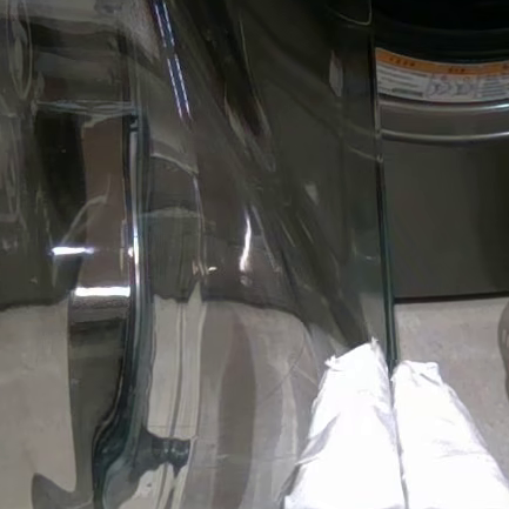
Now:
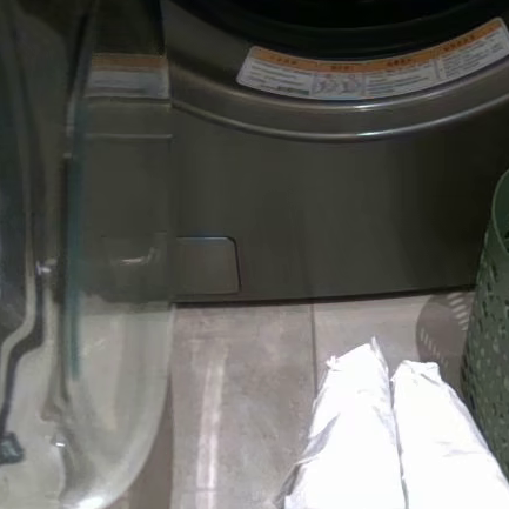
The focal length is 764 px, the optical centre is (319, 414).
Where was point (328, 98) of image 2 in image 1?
[441, 100]
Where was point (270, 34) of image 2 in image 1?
[392, 35]
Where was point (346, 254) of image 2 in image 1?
[435, 255]
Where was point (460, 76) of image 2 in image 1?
out of view
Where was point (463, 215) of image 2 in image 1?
out of view
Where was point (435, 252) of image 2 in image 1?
out of view
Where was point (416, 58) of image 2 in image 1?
out of view
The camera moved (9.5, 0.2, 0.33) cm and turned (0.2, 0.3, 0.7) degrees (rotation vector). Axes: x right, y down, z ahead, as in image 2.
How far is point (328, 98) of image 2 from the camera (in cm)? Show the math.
Same point in image 1: (441, 100)
Lens distortion: small
Without the rotation = (441, 100) rotated by (-0.2, -0.3, -0.7) degrees = (433, 102)
Disparity in x = 433 - 328 = 105 px
Pixels from centre = 433 - 319 = 114 px
Depth = (focal length * move right - pixels from centre * move ahead) / disparity = (764 * 9.5 - 114 * 0.33) / 105 = (7258 - 37.62) / 105 = 7220.38 / 105 = 68.8 cm
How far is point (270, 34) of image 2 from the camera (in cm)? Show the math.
Same point in image 1: (392, 35)
Lens distortion: small
Without the rotation = (392, 35) rotated by (-0.2, -0.3, -0.7) degrees = (383, 38)
Disparity in x = 383 - 270 = 113 px
Pixels from centre = 383 - 319 = 64 px
Depth = (focal length * move right - pixels from centre * move ahead) / disparity = (764 * 9.5 - 64 * 0.33) / 113 = (7258 - 21.12) / 113 = 7236.88 / 113 = 64.0 cm
